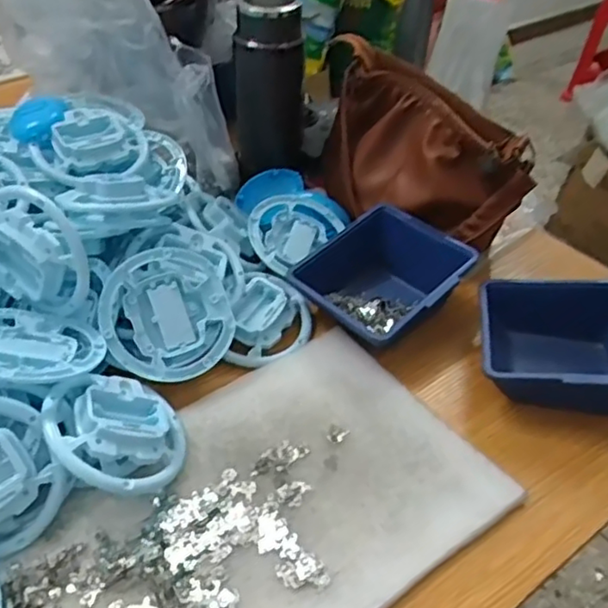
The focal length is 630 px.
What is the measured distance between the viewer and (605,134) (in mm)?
1534

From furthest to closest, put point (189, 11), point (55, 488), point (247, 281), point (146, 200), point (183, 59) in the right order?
point (189, 11), point (183, 59), point (247, 281), point (146, 200), point (55, 488)

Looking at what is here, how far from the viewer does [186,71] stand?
615 mm

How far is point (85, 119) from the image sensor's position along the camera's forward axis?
57.4 centimetres

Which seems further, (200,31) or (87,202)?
(200,31)

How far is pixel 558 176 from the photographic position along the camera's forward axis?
1795mm

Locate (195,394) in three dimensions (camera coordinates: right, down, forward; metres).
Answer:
(-0.089, 0.075, 0.513)

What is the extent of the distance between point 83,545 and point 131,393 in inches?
4.17

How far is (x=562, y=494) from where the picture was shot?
1.498 ft

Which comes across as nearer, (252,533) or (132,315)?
(252,533)

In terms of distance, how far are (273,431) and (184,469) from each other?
0.239 ft

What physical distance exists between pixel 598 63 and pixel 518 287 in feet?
6.496

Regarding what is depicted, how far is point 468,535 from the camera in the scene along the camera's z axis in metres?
0.421

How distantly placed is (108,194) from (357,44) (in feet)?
0.962

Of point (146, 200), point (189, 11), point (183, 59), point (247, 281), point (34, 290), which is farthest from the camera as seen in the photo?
point (189, 11)

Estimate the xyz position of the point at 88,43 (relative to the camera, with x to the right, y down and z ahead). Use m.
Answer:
(-0.227, -0.274, 0.657)

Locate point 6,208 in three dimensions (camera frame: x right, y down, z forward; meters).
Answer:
(-0.222, -0.071, 0.467)

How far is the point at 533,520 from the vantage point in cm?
44.2

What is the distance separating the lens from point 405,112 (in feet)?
1.996

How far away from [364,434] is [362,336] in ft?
0.285

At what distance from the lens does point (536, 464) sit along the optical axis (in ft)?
1.570

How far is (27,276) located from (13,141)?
0.554 ft

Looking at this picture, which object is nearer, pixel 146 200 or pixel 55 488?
pixel 55 488
